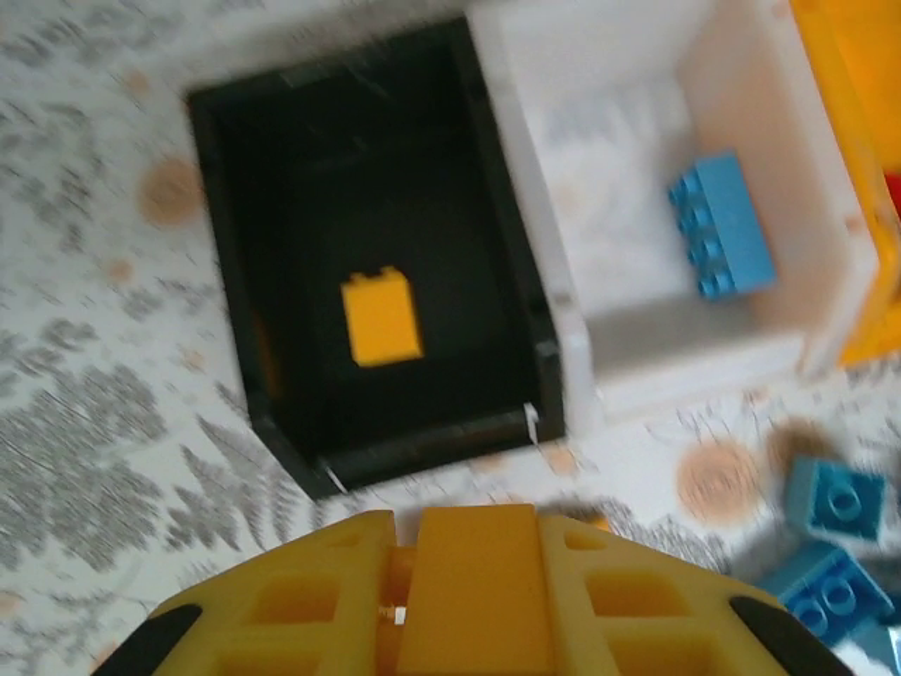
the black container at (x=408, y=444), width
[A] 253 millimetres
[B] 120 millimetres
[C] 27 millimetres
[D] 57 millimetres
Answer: B
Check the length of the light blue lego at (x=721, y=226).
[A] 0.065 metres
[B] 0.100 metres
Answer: A
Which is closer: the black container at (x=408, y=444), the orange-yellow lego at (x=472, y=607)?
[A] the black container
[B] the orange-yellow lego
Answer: B
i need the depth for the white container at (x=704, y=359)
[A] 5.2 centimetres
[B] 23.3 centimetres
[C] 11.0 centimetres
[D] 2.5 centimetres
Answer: B
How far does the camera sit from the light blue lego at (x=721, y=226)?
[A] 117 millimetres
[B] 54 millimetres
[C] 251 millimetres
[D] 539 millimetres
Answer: C
